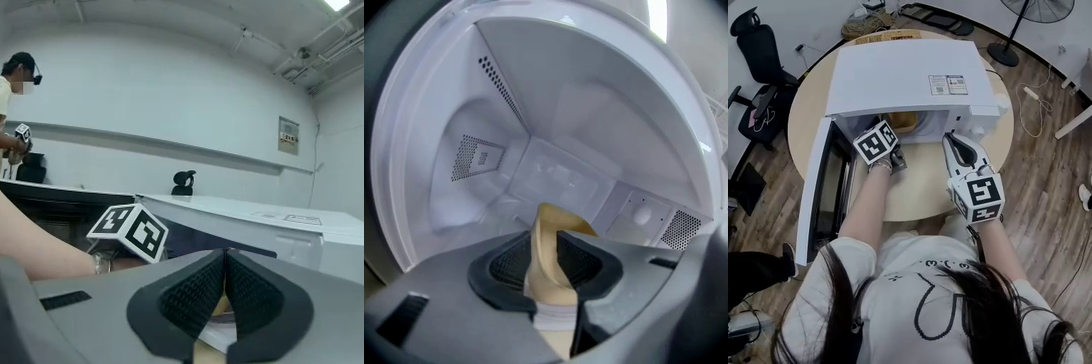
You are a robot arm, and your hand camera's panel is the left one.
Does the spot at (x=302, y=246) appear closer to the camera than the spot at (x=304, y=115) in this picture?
Yes
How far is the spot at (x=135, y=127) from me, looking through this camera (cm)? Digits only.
163
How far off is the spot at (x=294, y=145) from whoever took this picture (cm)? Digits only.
185
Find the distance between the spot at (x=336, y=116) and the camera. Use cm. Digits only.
147
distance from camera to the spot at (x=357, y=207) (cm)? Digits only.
115
